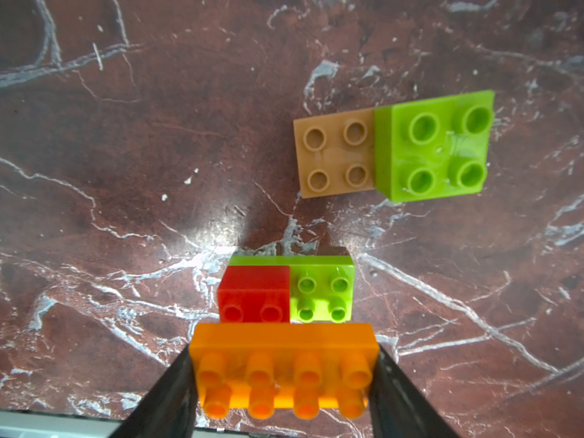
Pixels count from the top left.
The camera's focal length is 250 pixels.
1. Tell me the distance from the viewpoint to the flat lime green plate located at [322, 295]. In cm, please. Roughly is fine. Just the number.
13
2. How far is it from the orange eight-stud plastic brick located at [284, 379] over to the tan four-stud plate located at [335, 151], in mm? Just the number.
83
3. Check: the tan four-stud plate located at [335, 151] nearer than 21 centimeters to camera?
yes
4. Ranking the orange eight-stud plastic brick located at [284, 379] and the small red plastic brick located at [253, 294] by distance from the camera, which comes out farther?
small red plastic brick
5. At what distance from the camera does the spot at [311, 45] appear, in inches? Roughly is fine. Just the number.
4
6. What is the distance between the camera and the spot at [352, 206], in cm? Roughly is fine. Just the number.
12
